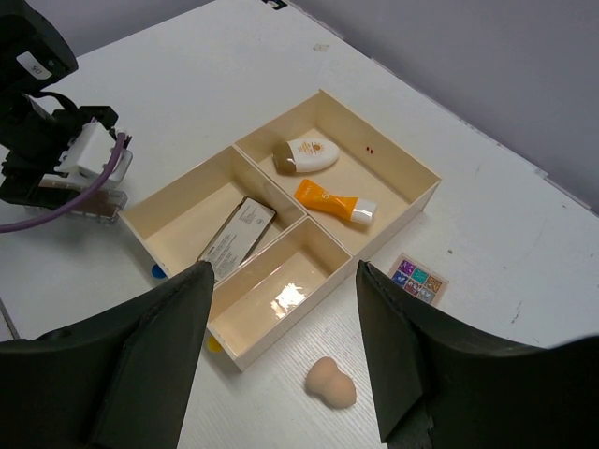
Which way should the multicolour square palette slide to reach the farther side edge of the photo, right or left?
Left.
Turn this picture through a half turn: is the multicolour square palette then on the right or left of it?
Left.
